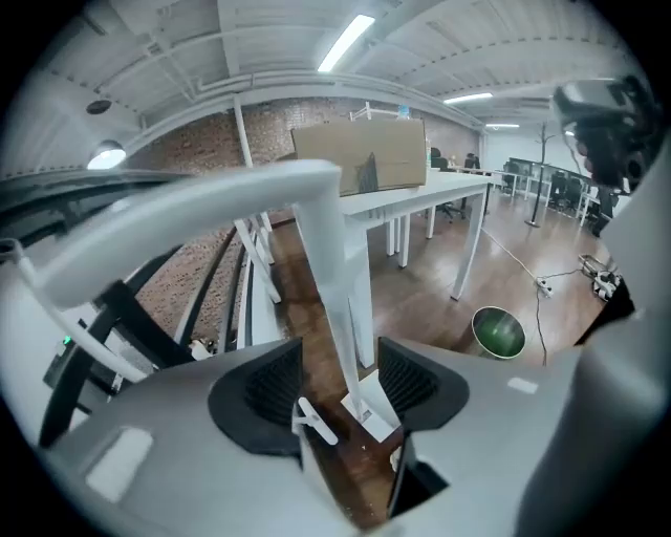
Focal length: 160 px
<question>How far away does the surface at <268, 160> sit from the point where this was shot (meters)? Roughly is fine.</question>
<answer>2.38 m</answer>
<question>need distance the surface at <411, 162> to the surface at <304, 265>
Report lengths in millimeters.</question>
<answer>1383 mm</answer>
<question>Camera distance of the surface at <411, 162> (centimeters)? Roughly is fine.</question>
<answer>25 cm</answer>
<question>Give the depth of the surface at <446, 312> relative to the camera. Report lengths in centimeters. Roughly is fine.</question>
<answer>85 cm</answer>
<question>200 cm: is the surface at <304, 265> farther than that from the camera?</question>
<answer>nope</answer>
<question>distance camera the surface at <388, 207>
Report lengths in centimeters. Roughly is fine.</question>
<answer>31 cm</answer>
